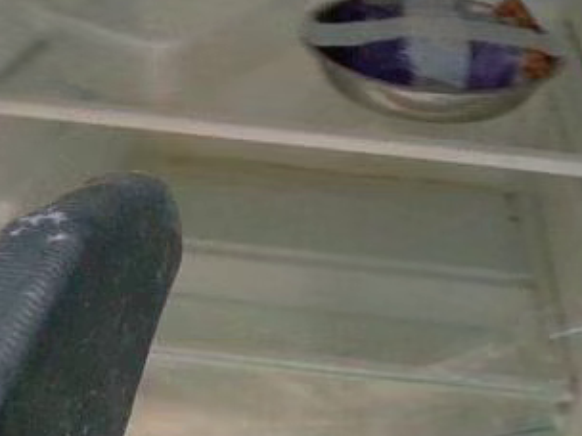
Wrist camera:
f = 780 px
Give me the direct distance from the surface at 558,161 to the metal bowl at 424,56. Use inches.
About 4.0 inches
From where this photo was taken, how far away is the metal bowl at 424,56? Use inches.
About 17.7 inches
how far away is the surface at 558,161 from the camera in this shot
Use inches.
About 16.4 inches
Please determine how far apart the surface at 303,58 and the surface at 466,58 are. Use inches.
About 4.0 inches
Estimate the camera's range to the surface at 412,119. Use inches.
About 17.1 inches
